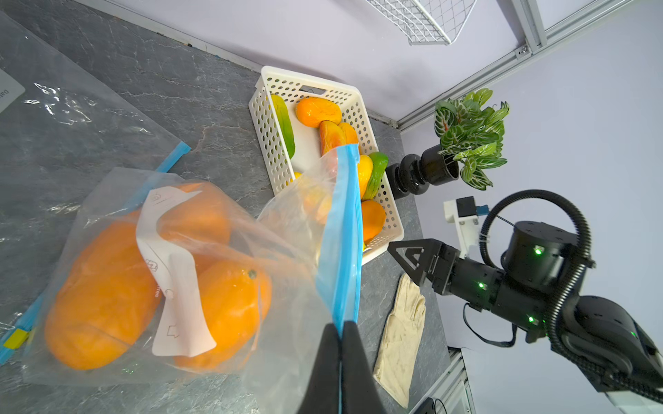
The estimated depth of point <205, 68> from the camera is sixteen inches.
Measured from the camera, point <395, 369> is twenty inches away.
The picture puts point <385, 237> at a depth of twenty inches.
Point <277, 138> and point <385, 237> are twelve inches apart.
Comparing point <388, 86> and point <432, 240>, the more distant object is point <388, 86>.
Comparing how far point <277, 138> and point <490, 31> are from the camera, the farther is point <490, 31>.
